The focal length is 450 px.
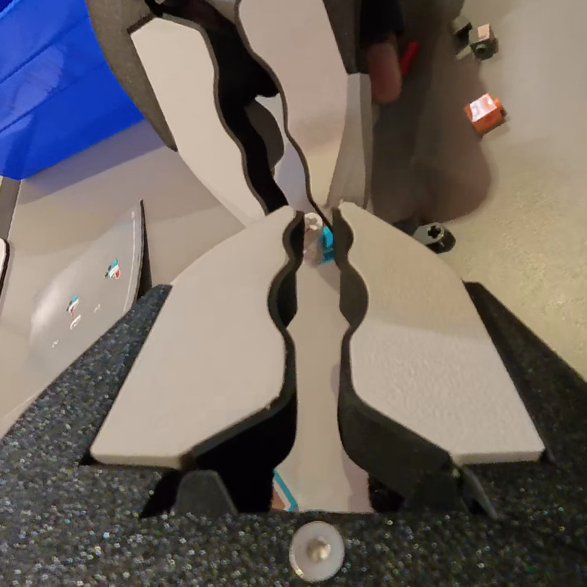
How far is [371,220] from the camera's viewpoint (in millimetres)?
115

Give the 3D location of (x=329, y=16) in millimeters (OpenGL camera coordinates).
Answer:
(11, 78, -118)

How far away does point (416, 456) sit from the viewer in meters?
0.068

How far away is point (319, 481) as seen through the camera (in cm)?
17.2

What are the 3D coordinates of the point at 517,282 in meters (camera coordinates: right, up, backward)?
(0.073, 0.004, -0.141)

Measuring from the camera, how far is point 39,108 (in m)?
0.307

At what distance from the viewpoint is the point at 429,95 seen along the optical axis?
17.6 centimetres

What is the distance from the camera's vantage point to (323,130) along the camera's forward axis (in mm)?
131

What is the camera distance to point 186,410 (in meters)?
0.073

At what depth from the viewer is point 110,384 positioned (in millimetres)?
78

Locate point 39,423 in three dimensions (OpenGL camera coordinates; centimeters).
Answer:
(-3.7, -1.9, -7.3)

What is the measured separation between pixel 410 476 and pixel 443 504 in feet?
0.041

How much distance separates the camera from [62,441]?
0.070 m
